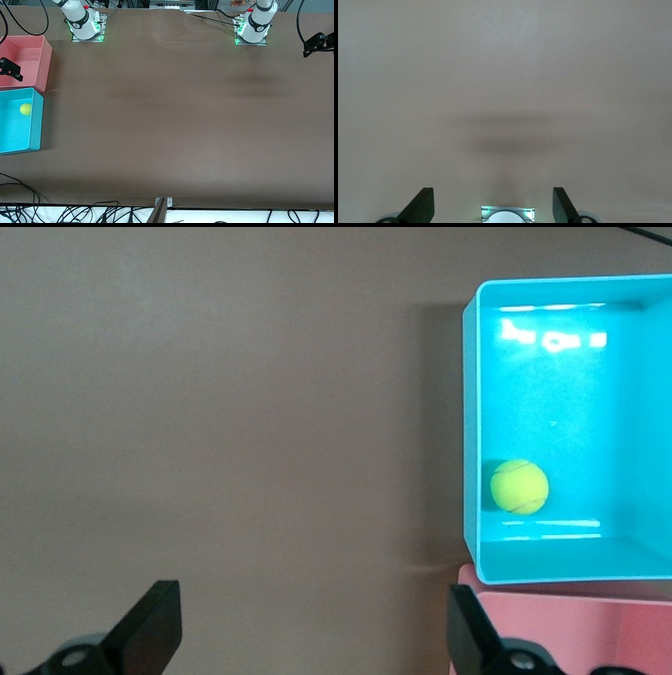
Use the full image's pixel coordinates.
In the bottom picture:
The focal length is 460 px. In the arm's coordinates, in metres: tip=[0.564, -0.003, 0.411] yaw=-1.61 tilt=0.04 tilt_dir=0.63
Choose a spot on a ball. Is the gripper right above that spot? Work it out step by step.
Ball: pixel (518, 487)
Spot straight below the gripper: (344, 449)
Offset right in the image ≈ 0.202 m
Offset up in the image ≈ -0.041 m
Image right, in the arm's axes = (cos(yaw), sin(yaw)) = (cos(-1.61), sin(-1.61)) = (-0.039, -0.999)
Image up, in the arm's axes = (-sin(yaw), cos(yaw)) = (0.999, -0.039)
Move = offset right * image right + offset up * image up = 0.202 * (-0.039, -0.999) + (-0.041) * (0.999, -0.039) = (-0.049, -0.200) m
New position = tip + move = (0.564, -0.003) + (-0.049, -0.200) = (0.515, -0.203) m
Length of the move = sqrt((-0.049)^2 + (-0.200)^2) = 0.206 m
Lined up (within 0.02 m)? 0.206 >= 0.02, so no
